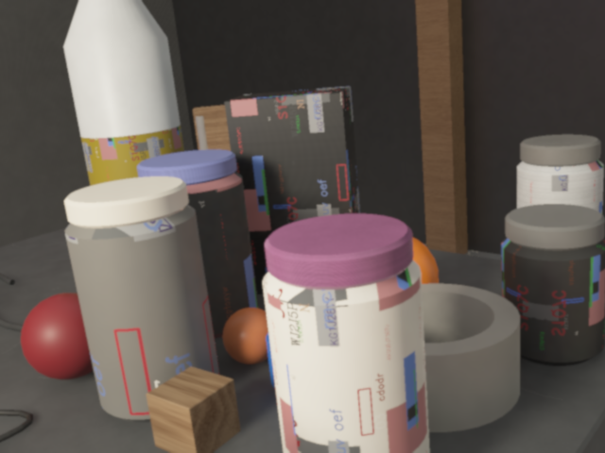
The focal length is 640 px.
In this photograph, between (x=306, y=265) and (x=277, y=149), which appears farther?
(x=277, y=149)

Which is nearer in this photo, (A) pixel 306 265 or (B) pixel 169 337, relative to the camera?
(A) pixel 306 265

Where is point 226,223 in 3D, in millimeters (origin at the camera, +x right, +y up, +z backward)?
(-57, 3, -484)

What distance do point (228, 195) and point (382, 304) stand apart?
0.245m

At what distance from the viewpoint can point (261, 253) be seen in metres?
0.574

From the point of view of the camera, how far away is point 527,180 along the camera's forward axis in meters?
0.477

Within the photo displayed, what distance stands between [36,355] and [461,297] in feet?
0.945

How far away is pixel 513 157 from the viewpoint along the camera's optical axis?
110.98 inches

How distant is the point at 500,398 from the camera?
36.1 cm

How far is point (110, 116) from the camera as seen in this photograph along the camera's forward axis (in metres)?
0.541

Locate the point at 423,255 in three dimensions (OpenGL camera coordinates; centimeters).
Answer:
(9.1, -2.2, -47.5)

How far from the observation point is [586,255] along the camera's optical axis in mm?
387

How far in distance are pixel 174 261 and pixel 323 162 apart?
0.661 ft

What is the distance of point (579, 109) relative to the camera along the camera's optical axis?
8.469 ft

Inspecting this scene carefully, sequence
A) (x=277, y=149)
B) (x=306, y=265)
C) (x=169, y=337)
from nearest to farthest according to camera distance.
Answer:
(x=306, y=265), (x=169, y=337), (x=277, y=149)

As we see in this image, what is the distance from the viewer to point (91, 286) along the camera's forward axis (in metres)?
0.373

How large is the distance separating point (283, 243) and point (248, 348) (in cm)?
18.0

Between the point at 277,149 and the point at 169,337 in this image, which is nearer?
the point at 169,337

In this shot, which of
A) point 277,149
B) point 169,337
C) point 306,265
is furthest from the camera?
point 277,149

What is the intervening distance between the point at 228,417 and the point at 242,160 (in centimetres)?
24.8

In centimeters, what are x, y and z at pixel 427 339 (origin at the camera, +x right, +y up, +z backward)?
(8.7, -7.8, -44.0)

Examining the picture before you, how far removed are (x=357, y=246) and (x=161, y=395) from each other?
0.164m

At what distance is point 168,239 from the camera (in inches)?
14.62
